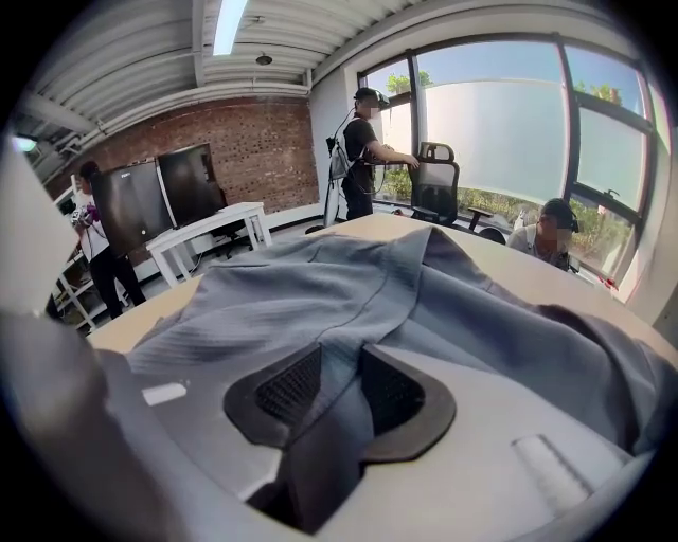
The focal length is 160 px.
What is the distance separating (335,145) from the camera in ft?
3.394

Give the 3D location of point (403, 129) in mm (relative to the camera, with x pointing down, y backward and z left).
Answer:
(-1774, -1578, -749)

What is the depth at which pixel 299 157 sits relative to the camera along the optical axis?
8.395 feet

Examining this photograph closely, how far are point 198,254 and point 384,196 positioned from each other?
122.83 inches

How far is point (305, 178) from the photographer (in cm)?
281.4

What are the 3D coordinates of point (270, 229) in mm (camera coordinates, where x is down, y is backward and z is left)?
(-747, -2788, 1374)

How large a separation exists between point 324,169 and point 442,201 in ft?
7.480

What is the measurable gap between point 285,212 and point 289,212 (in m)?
0.084

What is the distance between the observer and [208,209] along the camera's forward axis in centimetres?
82.3

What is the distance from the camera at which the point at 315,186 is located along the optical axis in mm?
3012

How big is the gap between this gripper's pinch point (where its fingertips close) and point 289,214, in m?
3.195

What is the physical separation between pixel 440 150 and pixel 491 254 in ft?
4.502

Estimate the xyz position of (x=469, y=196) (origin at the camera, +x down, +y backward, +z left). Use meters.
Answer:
(-0.806, -1.408, -1.390)

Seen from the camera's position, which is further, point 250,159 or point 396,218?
point 250,159

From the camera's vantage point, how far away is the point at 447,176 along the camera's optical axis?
3.529ft

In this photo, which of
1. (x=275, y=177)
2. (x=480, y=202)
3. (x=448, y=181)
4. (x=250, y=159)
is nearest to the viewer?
(x=448, y=181)

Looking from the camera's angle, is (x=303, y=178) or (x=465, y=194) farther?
(x=303, y=178)

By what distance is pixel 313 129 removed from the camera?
2394 mm

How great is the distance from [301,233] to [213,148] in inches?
79.31

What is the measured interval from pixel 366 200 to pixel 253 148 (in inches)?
90.31

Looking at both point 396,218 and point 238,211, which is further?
point 238,211

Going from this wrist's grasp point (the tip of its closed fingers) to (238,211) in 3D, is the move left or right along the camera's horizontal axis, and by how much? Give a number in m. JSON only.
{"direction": "left", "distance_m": 0.685}

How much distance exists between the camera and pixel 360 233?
329 mm

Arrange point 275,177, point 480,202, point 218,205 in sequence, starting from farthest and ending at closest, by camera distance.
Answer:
point 275,177, point 480,202, point 218,205

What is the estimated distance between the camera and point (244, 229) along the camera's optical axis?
2.383m

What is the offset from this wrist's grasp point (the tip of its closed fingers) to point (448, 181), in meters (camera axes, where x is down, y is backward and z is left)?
(-0.778, -0.980, -0.871)
